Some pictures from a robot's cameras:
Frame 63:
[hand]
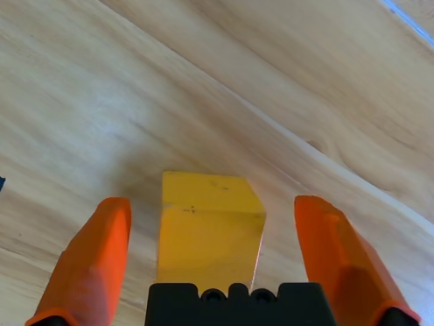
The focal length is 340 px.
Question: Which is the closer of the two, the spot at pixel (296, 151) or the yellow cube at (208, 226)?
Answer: The yellow cube at (208, 226) is nearer the lens.

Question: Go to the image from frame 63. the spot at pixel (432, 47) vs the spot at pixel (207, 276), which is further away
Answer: The spot at pixel (432, 47) is farther.

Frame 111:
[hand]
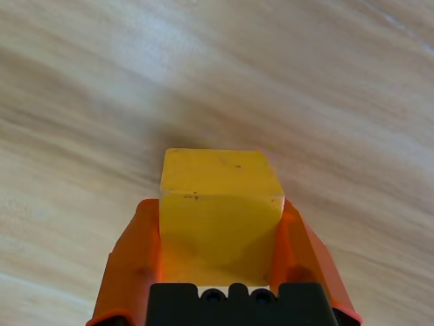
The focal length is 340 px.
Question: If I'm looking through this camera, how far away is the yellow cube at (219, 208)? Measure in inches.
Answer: 4.5 in.

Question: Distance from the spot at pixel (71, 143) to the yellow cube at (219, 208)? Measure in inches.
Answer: approx 3.2 in

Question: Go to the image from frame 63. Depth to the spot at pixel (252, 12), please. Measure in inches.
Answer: Roughly 5.8 in from the viewpoint.

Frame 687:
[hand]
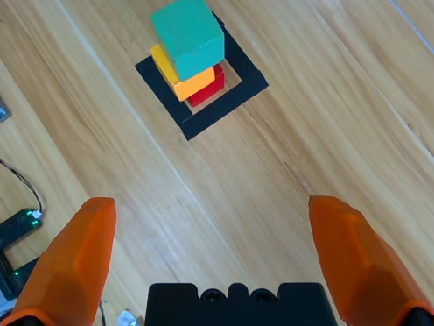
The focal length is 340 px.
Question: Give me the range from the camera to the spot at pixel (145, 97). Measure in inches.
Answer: The spot at pixel (145, 97) sits about 14.5 in away.

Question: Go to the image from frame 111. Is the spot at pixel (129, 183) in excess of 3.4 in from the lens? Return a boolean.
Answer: True

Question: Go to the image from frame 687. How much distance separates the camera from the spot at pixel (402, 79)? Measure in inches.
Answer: Looks like 14.3 in.

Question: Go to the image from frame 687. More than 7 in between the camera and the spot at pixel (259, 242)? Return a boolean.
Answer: True

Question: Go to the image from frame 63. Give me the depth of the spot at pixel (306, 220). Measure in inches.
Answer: Its depth is about 5.7 in.

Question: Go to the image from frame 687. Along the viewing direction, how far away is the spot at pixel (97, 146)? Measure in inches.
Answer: The depth is 14.2 in.

